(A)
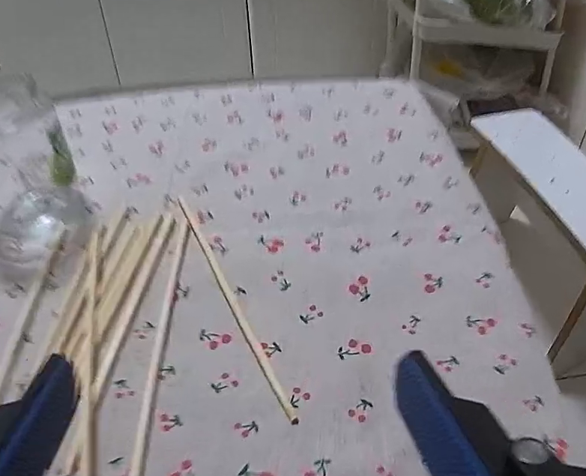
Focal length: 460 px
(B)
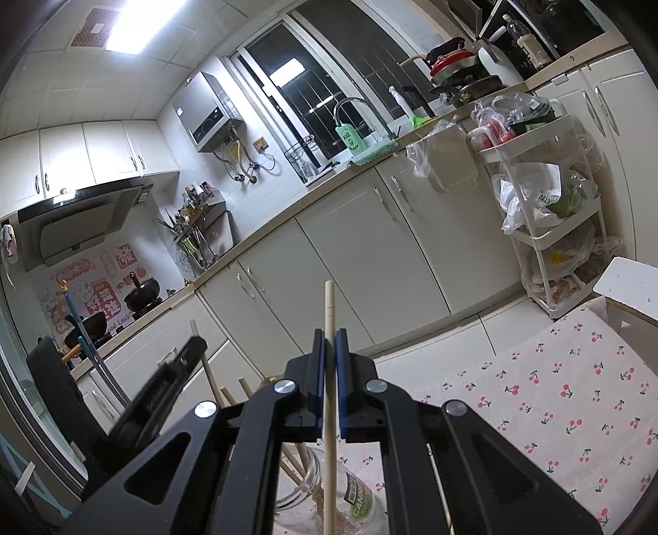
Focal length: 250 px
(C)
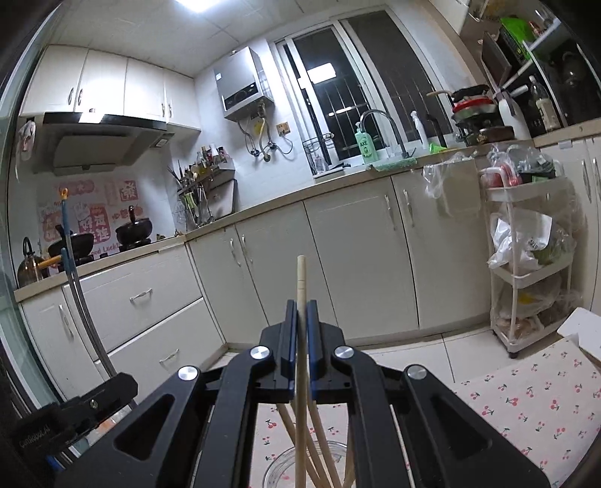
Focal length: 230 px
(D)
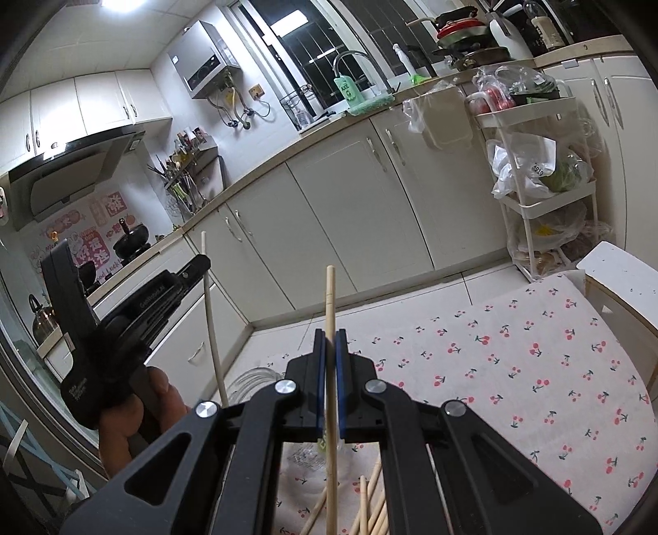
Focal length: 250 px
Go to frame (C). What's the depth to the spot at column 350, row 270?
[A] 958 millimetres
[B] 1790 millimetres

[A]

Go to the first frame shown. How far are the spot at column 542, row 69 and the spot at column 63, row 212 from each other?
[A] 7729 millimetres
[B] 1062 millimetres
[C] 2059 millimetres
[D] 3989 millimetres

[B]

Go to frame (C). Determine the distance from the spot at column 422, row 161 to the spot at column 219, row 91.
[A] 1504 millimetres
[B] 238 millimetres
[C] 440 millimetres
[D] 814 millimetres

[A]

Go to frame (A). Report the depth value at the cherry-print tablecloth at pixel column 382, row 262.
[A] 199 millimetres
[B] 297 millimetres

[B]

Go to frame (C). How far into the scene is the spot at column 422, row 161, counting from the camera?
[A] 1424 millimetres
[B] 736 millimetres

[B]

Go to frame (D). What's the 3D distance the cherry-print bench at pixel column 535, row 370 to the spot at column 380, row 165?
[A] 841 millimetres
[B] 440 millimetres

[A]

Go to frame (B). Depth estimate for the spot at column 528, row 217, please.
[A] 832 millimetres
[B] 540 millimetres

[B]

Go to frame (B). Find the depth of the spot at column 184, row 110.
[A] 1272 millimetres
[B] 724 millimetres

[A]

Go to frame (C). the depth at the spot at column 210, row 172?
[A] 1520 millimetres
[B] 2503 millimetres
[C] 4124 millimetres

[A]

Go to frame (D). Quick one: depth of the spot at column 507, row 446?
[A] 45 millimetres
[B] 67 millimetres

[A]

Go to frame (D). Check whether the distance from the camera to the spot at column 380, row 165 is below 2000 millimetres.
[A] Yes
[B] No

[A]

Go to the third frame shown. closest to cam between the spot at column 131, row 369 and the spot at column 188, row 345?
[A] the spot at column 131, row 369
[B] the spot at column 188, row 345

[A]

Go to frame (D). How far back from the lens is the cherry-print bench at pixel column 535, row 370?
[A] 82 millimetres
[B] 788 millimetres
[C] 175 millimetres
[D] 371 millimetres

[C]

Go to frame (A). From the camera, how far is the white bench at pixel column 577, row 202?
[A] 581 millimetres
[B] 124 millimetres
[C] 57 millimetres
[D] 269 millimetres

[A]

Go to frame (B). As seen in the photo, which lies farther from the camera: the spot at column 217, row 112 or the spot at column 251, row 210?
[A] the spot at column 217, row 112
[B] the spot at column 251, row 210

[B]

